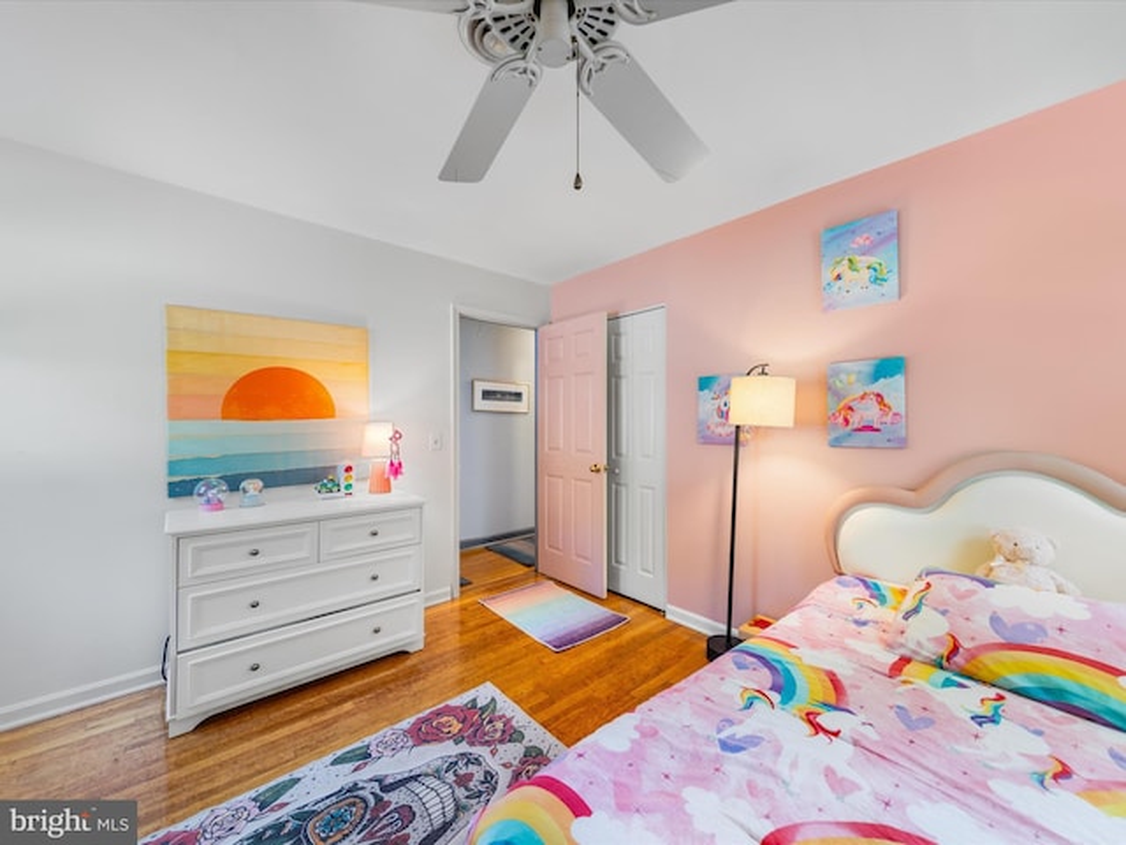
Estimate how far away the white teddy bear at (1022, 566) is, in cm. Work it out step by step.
Endpoints: (977, 572), (1079, 592)
Real size ≈ 35.7 cm
Size in pixels = sqrt((1079 - 977)^2 + (592 - 572)^2) = 104 px
Focal length ≈ 430 px
Distance from the camera = focal length * real size / size in pixels = 430 * 35.7 / 104 = 147.6 cm
